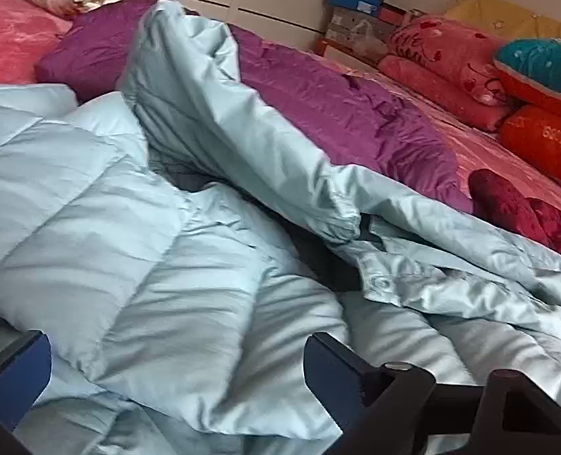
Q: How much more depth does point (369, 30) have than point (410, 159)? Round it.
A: 168 cm
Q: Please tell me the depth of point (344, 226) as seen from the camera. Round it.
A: 27 cm
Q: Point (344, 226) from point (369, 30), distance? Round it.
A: 220 cm
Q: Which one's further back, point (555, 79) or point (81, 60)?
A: point (555, 79)
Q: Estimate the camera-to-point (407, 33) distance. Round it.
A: 176 cm
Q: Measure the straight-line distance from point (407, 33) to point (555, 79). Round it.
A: 73 cm
